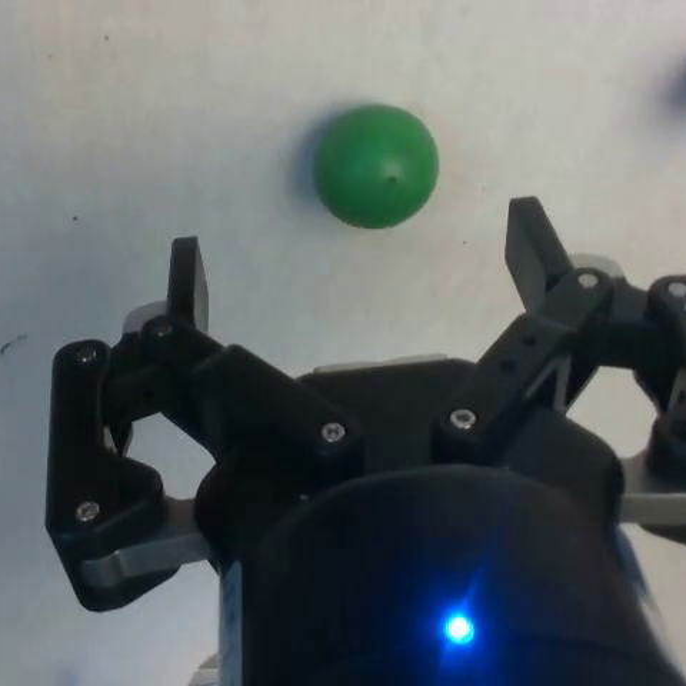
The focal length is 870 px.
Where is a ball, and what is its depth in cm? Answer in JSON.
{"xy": [376, 165], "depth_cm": 29.8}
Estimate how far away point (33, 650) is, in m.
0.515
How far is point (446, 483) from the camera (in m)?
0.119
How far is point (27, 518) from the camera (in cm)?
44.5
